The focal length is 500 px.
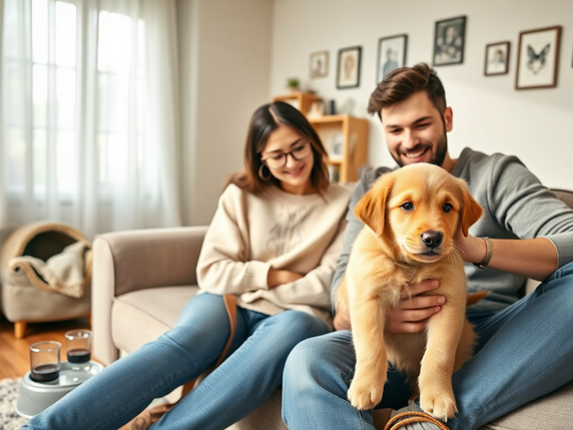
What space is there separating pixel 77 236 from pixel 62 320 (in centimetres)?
57

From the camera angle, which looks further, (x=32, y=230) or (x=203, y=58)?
(x=203, y=58)

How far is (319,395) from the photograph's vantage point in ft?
3.60

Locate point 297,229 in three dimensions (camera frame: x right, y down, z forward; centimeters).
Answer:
(4, 5, 187)

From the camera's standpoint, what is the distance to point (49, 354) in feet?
6.10

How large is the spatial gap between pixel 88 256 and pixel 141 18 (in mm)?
2098

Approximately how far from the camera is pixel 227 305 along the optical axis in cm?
169

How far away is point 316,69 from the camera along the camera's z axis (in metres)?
4.65

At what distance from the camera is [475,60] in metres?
3.57

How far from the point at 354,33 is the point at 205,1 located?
1337 mm

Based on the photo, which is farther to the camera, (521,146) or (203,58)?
(203,58)

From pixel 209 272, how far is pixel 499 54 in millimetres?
2731

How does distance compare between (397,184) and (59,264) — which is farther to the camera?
(59,264)

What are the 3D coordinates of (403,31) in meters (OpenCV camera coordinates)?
(0.94, -1.47, 3.99)

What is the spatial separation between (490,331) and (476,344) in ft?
0.24

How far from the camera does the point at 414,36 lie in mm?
3922

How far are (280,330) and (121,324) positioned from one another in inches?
39.1

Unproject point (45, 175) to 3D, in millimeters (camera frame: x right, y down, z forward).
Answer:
(-1769, -287, 3725)

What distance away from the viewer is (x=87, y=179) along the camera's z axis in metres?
3.88

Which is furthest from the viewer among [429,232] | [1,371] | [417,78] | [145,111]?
[145,111]

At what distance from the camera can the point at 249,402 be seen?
1.35m

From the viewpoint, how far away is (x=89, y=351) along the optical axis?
1.99m

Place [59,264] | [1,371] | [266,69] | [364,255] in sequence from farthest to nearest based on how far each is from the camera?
[266,69] → [59,264] → [1,371] → [364,255]
